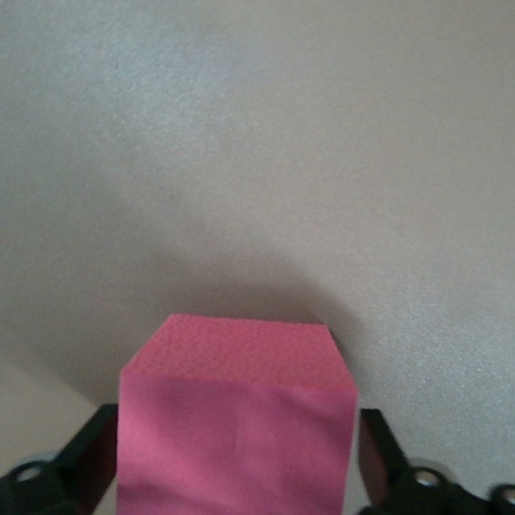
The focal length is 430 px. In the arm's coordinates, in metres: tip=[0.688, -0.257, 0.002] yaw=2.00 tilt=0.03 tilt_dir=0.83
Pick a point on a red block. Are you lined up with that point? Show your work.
Red block: pixel (232, 437)
Where the gripper would land: (242, 425)
Error right in the picture: about 0.001 m
Error up in the picture: about 0.028 m, after correcting for the viewing angle (in raw pixels, the point is below the landing spot)
Picture right, in the arm's axes = (cos(yaw), sin(yaw)) = (cos(2.00), sin(2.00)) = (-0.416, 0.909)
Picture up, in the arm's axes = (-sin(yaw), cos(yaw)) = (-0.909, -0.416)
Move = error right * picture right + error up * picture up = 0.001 * (-0.416, 0.909) + 0.028 * (-0.909, -0.416) = (-0.026, -0.011) m
Goal = tip + move = (0.688, -0.257) + (-0.026, -0.011) = (0.662, -0.268) m
Distance to move = sqrt((-0.026)^2 + (-0.011)^2) = 0.028 m
Lined up (within 0.02 m)? 0.028 >= 0.02, so no
